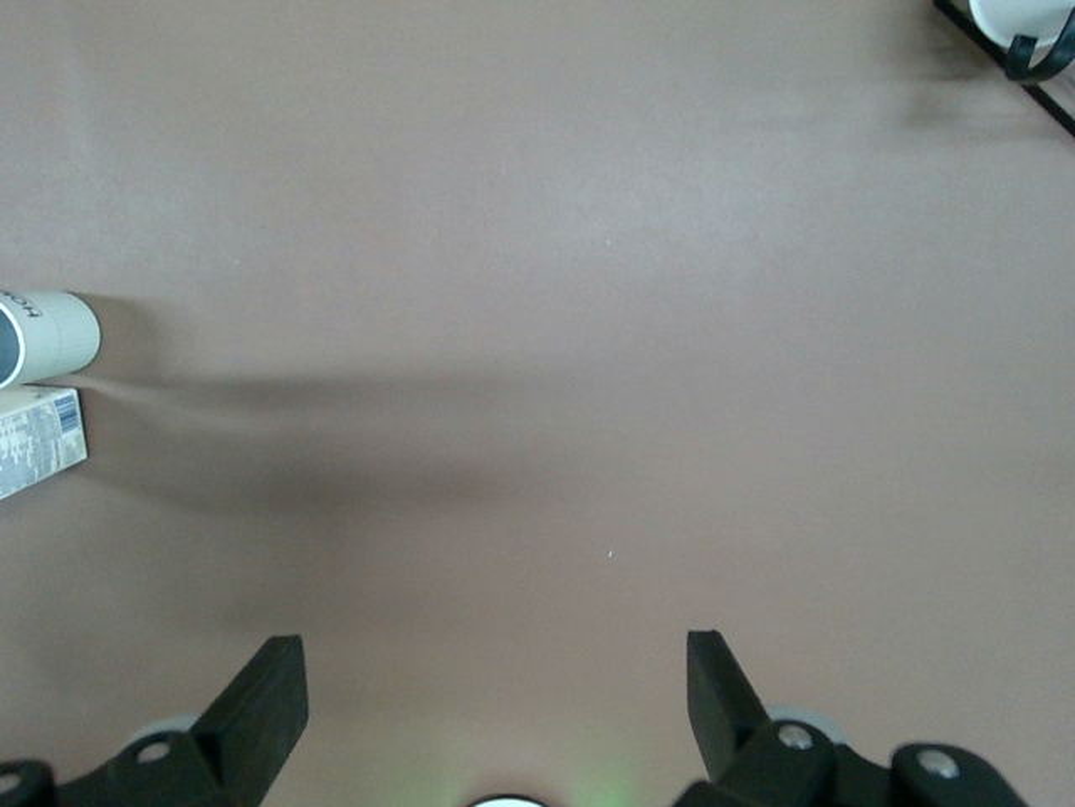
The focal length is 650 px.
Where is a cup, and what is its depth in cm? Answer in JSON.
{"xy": [51, 332], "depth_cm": 53.8}
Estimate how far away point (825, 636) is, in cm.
64.4
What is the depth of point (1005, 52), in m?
0.511
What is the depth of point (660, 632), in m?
0.649
